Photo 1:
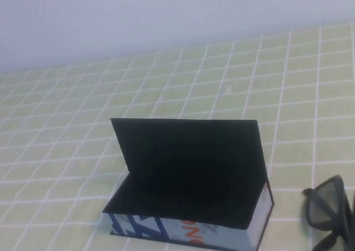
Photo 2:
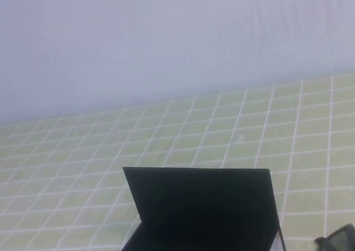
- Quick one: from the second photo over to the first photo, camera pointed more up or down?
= down
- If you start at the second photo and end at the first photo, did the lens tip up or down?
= down
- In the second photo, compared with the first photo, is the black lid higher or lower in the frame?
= lower
